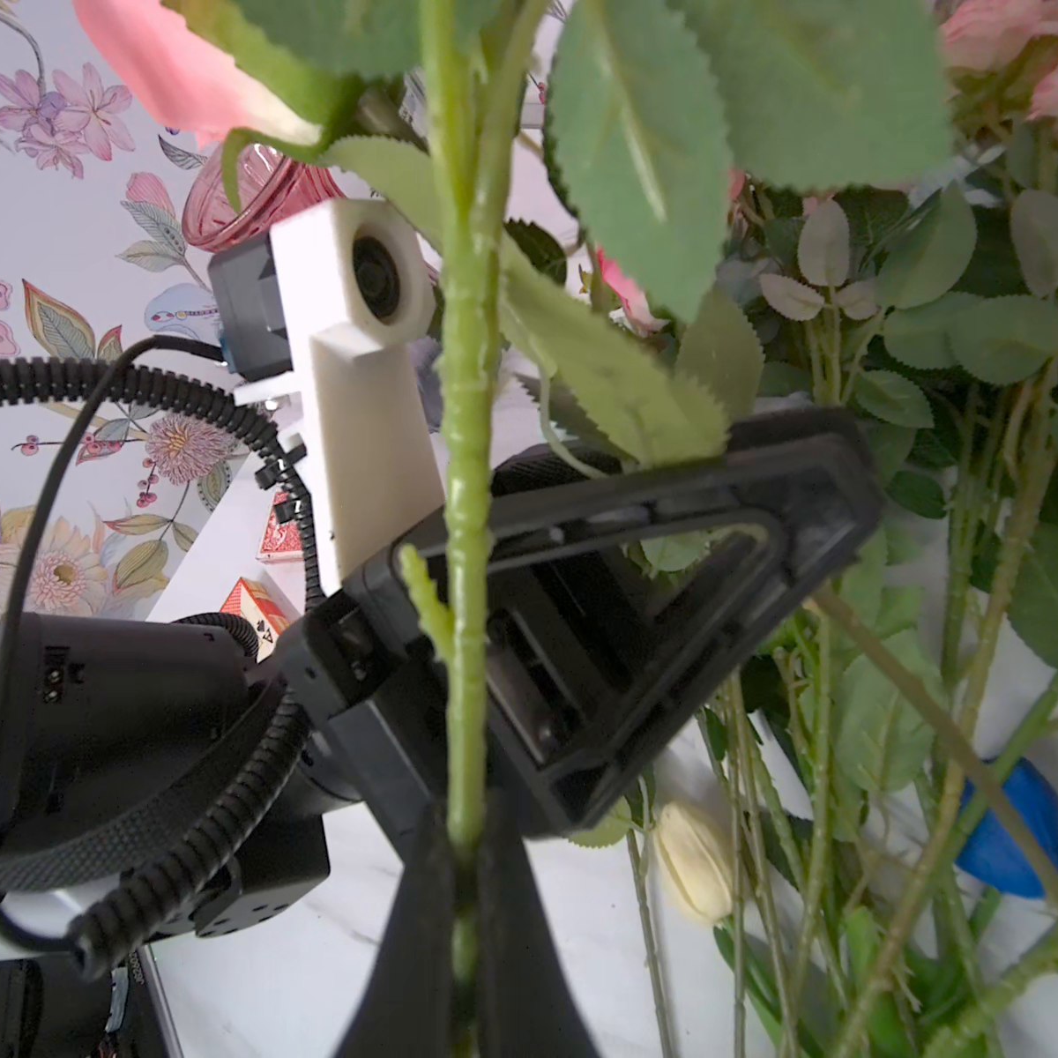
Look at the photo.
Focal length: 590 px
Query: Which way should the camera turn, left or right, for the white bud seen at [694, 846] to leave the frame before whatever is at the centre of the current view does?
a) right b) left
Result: b
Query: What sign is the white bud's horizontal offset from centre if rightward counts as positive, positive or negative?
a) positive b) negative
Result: a
